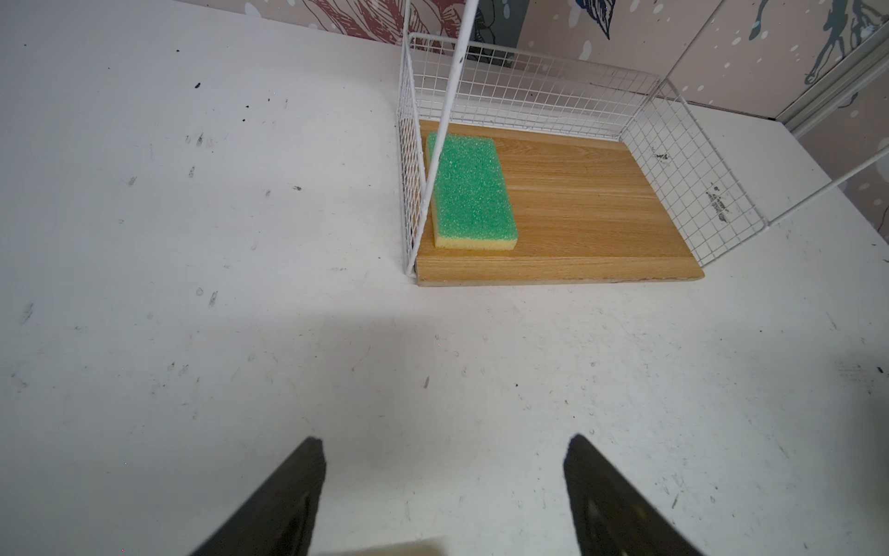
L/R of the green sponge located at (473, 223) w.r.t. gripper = Right
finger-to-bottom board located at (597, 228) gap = 28.3 cm
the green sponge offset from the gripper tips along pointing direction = 18.2 cm
